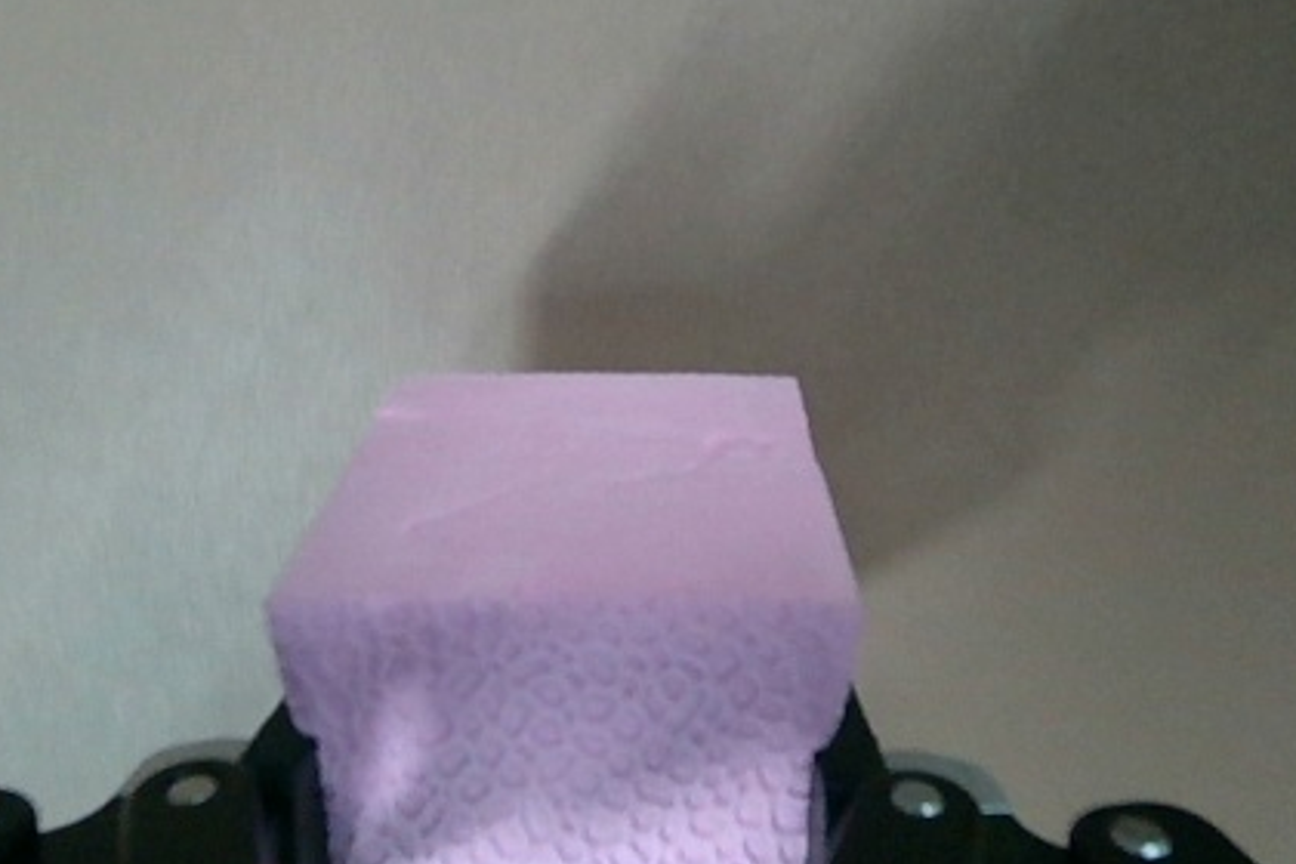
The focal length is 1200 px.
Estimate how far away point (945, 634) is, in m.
0.22
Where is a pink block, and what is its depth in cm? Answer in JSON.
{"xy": [569, 606], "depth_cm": 11.6}
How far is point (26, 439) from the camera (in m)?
0.22
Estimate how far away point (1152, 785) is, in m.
0.22
